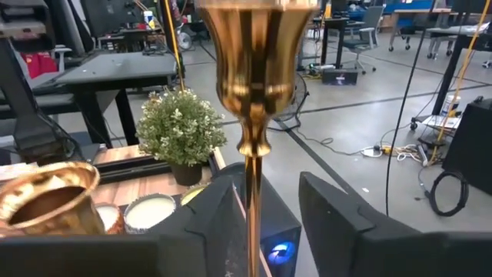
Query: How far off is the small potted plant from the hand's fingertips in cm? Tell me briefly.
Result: roughly 38.9 cm
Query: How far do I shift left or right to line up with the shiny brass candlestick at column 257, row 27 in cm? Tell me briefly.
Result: It's 0.7 cm left.
